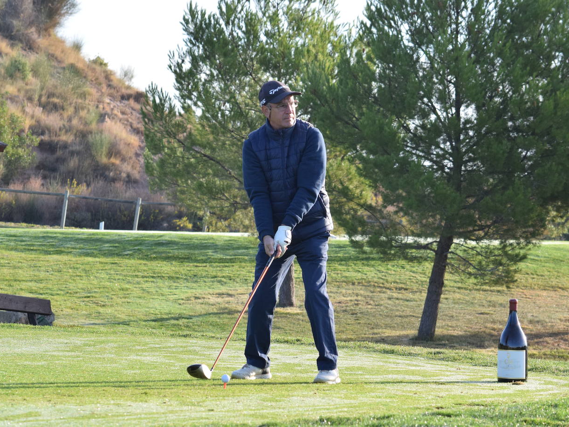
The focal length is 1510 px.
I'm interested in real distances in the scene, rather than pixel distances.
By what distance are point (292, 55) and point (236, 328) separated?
19.3 feet

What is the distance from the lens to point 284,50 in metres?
31.2

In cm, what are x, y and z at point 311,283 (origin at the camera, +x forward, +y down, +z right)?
(933, 43, 17)

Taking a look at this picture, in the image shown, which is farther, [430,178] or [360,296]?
[360,296]

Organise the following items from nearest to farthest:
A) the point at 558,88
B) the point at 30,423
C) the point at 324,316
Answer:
the point at 30,423 → the point at 324,316 → the point at 558,88

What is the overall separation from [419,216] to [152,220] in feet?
159

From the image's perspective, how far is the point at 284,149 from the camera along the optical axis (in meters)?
9.62

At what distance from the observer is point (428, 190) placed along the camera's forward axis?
950 inches

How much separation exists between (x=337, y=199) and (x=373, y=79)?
3.05m

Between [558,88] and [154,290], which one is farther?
[154,290]

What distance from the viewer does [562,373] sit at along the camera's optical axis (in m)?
13.4

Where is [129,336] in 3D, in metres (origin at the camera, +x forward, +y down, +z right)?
(16.67, 1.36, -1.71)

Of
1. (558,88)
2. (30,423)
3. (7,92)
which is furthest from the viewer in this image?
(7,92)

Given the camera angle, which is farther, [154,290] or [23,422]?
[154,290]

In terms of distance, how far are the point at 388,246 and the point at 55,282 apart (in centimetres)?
1289

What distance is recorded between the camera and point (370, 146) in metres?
24.3

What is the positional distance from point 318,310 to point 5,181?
7082 centimetres

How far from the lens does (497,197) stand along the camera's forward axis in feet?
77.6

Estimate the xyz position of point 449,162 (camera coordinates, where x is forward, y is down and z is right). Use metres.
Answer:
(25.64, -0.86, 2.82)

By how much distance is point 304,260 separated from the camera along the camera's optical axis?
378 inches

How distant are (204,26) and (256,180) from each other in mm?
21860

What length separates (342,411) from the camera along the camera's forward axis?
652 cm

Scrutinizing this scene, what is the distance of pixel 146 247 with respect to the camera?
4653 centimetres
